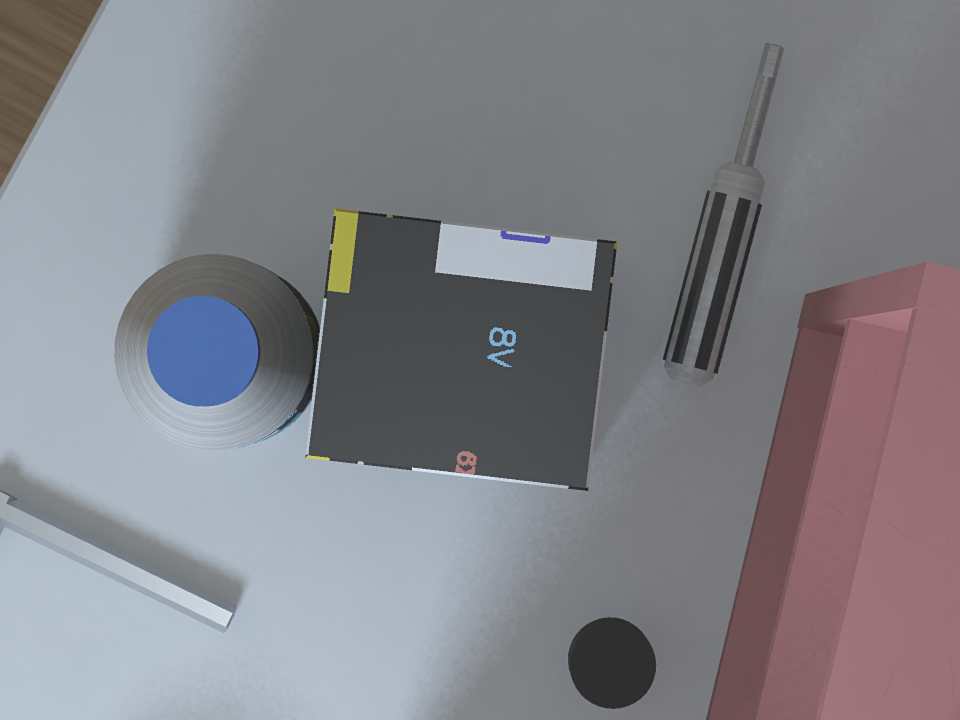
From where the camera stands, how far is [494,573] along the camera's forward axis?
1192mm

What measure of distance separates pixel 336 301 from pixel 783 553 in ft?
0.612

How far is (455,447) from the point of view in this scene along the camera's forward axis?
1071 millimetres

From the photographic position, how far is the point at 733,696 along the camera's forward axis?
118.1cm

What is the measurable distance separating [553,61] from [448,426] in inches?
6.54

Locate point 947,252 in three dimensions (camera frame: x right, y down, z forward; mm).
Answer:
(142, -33, 1192)

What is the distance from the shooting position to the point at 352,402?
1.071 meters

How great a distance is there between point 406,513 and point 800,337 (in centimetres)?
13.1

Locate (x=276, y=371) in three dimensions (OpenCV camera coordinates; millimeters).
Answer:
(-56, 3, 1083)

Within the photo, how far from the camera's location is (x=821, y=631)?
1026 millimetres

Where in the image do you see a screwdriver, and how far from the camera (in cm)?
(721, 246), 117.6 cm

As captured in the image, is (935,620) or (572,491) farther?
(572,491)

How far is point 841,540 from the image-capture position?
1.026 metres

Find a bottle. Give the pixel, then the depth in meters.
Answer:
(217, 352), 1.056 meters

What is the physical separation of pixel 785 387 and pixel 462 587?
116 mm

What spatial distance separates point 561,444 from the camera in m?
1.071

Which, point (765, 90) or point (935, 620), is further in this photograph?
point (765, 90)

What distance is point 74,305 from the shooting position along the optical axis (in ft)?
3.911

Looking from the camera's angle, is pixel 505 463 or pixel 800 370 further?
pixel 800 370
